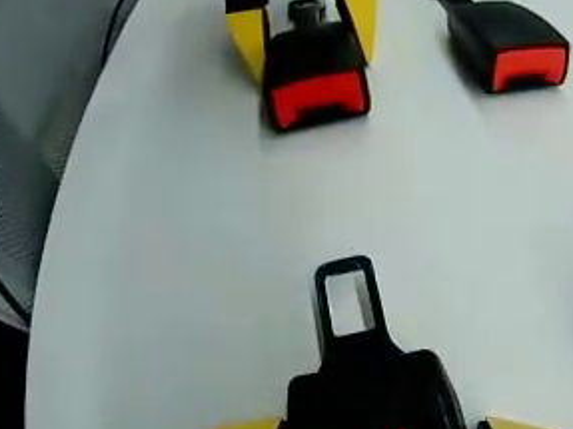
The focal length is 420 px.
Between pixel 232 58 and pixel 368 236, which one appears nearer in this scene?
pixel 368 236

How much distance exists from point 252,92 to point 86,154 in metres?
0.12

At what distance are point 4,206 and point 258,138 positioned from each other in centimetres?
17.4

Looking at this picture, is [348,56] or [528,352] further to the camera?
[348,56]

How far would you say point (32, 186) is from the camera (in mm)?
275

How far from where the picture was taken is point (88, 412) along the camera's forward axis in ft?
0.50

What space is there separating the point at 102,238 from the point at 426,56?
0.21 m

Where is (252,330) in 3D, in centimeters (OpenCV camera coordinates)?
(-1.4, 4.4, 15.9)

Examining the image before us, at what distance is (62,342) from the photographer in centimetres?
17.9

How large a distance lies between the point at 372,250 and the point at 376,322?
1.28 inches

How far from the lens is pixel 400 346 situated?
0.14 meters

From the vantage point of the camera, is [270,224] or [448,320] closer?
[448,320]

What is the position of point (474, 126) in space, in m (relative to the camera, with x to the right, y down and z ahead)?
(0.092, -0.045, 0.194)

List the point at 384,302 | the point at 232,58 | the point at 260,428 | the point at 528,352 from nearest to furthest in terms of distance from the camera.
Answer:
the point at 260,428 < the point at 528,352 < the point at 384,302 < the point at 232,58

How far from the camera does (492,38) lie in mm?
187

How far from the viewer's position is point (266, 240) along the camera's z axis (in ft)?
0.60

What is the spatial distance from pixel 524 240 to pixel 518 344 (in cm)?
4.5

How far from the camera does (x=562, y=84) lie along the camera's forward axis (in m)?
0.20

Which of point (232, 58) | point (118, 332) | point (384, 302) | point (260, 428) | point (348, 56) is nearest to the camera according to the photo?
point (260, 428)

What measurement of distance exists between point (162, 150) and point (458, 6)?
19.5cm

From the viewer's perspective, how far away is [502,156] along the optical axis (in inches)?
7.03

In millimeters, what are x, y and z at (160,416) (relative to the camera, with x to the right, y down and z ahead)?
(-52, 76, 146)

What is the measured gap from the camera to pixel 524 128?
18.6 cm
